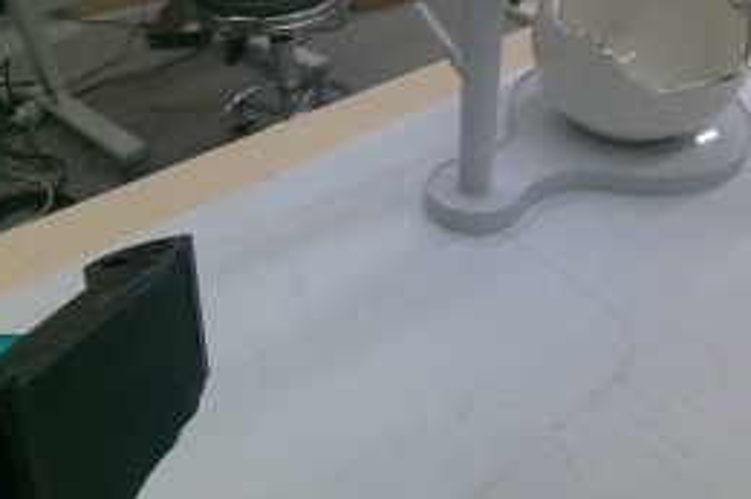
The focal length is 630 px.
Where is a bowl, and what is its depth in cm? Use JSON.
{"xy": [645, 33], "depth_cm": 43.2}
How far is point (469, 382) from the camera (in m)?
0.284
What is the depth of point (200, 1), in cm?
116.8
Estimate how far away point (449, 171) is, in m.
0.386
